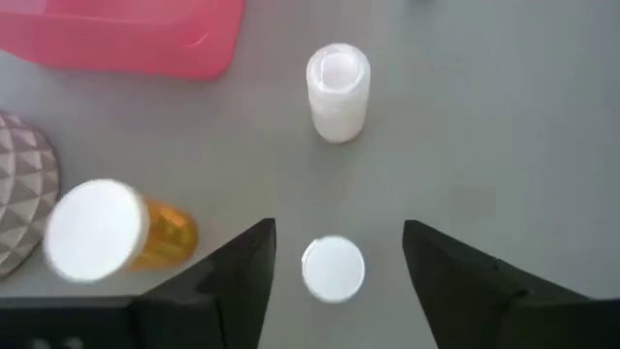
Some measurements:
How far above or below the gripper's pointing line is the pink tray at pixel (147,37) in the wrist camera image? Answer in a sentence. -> You need 69 millimetres up.
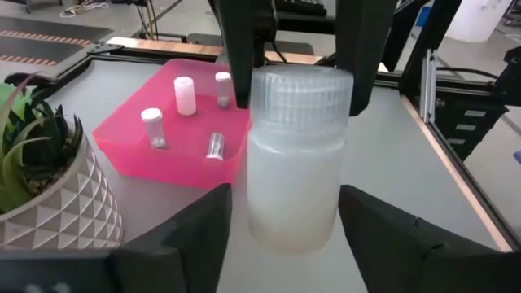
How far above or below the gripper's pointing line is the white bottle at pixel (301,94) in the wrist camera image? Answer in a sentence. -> You need 46 millimetres up.
